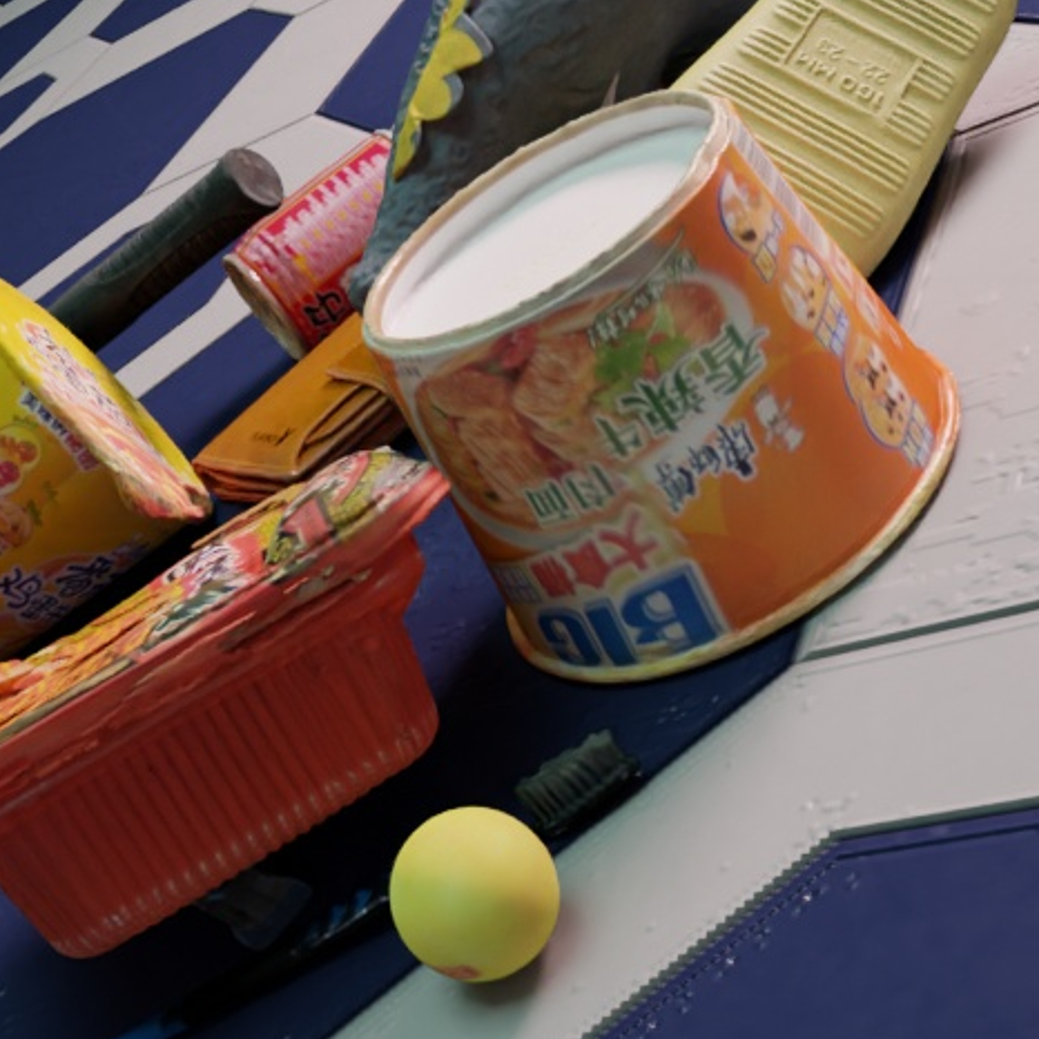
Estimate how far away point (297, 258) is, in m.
0.89
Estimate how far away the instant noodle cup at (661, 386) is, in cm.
58.7
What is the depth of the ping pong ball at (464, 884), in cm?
48.6
